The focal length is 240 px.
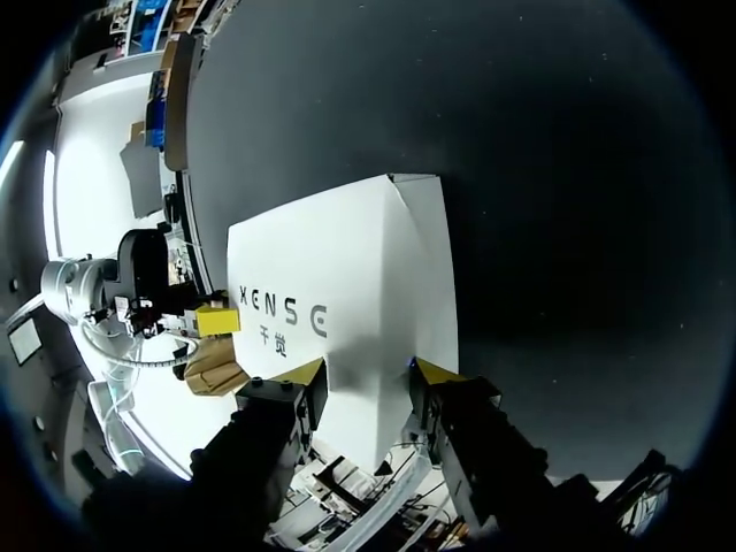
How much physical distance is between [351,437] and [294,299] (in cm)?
8.1

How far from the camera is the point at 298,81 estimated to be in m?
0.157

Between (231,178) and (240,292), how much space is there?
0.215 meters

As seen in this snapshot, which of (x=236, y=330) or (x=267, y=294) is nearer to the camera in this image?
(x=267, y=294)

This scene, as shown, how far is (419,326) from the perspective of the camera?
106 millimetres

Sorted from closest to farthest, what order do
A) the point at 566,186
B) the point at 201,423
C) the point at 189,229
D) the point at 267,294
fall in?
the point at 566,186 → the point at 267,294 → the point at 189,229 → the point at 201,423

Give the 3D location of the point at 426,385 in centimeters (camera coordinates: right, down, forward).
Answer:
(2.1, 4.2, 8.4)

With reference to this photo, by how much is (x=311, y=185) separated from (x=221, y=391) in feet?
7.903

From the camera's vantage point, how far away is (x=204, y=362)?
1693mm

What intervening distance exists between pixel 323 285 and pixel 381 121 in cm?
10.5

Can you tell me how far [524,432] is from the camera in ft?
0.410

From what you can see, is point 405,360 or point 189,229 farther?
point 189,229

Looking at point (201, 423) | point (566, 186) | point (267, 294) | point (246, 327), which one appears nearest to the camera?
point (566, 186)

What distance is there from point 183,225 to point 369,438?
1.370m

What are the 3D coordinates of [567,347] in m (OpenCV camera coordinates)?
(0.108, 0.039, 0.096)

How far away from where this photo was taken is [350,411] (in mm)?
105

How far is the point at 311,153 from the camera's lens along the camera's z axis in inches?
6.92

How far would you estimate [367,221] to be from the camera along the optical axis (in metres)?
0.093

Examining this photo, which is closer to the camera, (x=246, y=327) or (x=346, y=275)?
(x=346, y=275)

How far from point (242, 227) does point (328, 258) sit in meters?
0.122

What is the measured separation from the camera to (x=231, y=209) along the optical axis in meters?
0.327

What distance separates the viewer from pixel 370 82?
0.394 feet

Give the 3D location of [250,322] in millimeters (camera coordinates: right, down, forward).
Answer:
(-99, 38, 179)
